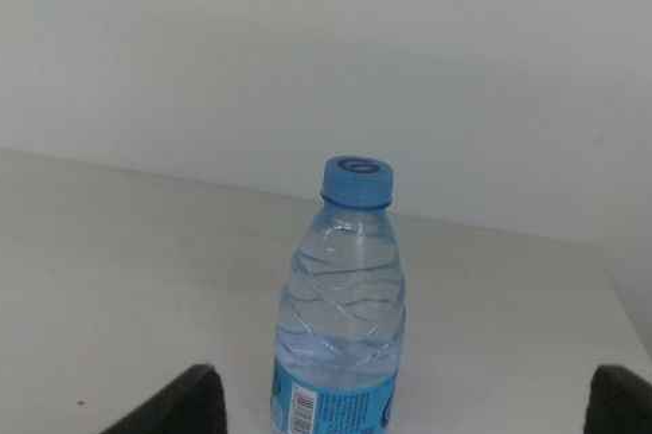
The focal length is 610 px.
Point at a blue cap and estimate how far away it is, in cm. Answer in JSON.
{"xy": [358, 176], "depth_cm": 26.7}
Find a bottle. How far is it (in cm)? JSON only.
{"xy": [340, 328], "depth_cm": 27.7}
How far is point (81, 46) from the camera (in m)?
0.619
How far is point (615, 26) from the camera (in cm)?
56.8
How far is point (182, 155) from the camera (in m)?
0.659
